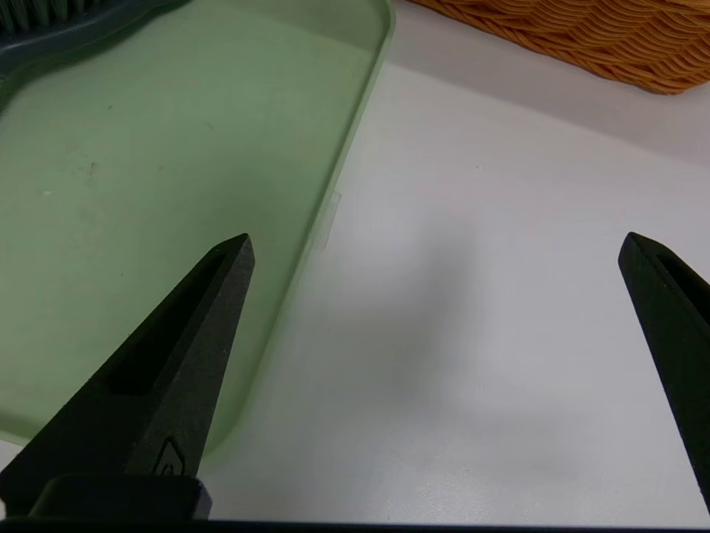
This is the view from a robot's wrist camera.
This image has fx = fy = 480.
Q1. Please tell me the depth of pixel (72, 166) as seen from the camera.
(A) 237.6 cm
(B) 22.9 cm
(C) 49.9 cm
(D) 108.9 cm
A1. B

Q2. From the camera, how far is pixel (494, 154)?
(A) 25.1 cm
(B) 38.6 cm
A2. A

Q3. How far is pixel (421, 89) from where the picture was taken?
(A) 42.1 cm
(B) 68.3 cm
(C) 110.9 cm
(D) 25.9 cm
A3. D

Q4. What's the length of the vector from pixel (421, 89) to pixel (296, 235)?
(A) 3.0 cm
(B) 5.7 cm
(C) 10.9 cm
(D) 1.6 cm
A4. C

